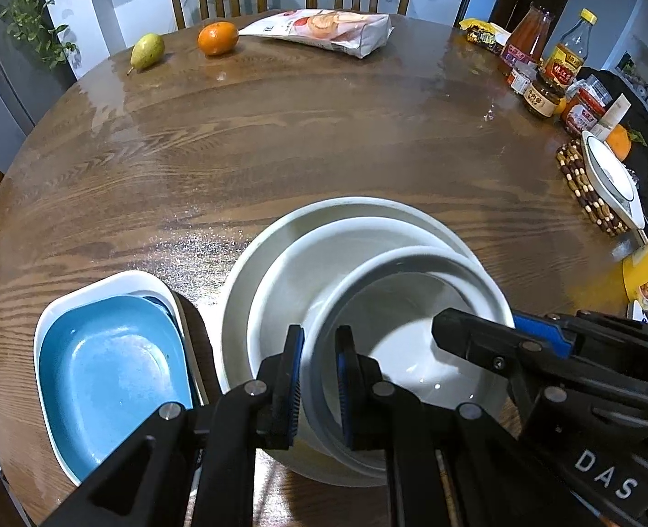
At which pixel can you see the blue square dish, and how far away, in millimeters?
(108,376), 138 millimeters

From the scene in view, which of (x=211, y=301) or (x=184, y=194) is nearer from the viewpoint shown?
(x=211, y=301)

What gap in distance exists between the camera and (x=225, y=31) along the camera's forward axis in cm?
27.7

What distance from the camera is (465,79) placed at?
0.33 meters

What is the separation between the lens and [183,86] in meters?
0.28

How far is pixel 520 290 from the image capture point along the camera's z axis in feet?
0.64

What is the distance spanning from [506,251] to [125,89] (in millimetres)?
534

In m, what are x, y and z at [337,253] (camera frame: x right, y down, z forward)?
(0.006, -0.004, 0.119)

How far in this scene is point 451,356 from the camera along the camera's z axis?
0.367ft

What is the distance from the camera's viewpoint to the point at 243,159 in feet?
0.74

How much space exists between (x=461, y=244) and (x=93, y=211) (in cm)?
30.4

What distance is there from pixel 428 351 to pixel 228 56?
43.5 centimetres

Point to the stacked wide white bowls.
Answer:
[250,294]

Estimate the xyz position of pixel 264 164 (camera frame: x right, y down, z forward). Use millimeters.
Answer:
(-51, -85, 226)

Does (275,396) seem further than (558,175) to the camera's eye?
No

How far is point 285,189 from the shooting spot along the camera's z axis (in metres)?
0.22

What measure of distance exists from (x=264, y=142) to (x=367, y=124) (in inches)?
4.09

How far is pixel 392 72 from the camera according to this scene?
30.8 centimetres

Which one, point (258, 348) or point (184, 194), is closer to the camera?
point (258, 348)

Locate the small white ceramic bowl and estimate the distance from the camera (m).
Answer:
(415, 344), 0.121 m
